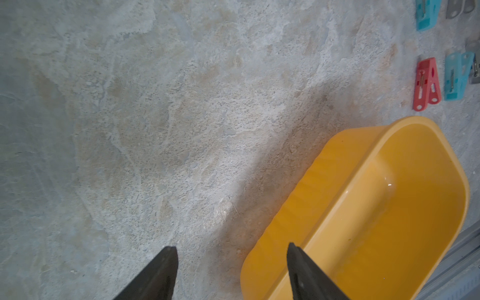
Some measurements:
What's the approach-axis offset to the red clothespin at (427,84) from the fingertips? about 16cm
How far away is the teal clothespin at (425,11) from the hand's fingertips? about 31cm
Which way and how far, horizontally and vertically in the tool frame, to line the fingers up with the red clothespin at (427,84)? right by 23cm, up by 7cm
